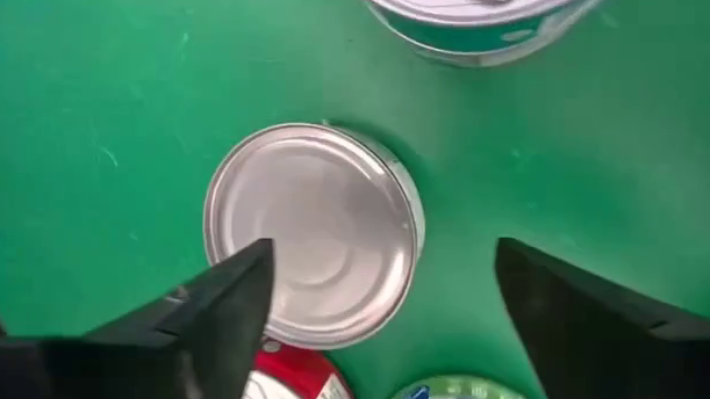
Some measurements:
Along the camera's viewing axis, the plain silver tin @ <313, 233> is 5.5 in out.
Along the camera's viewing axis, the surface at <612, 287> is 2.9 in out.
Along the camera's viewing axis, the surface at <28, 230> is 9.3 in out.
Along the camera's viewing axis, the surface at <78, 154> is 8.4 in out.
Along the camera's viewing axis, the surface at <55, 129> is 8.4 in out.
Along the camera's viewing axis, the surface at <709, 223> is 5.0 in out.
